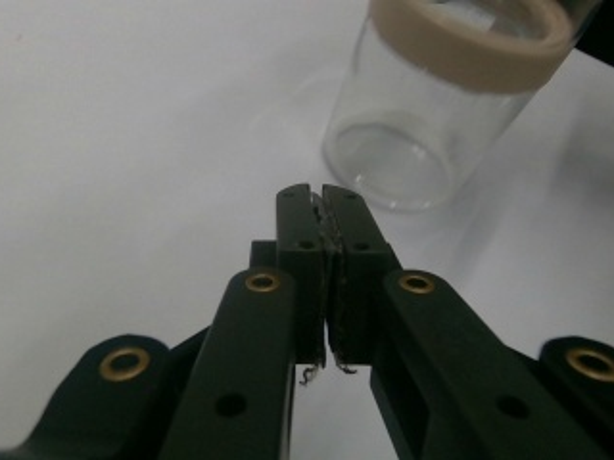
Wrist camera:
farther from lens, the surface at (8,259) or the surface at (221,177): The surface at (221,177)
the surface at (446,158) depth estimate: 18.6 cm
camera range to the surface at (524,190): 25.3 cm
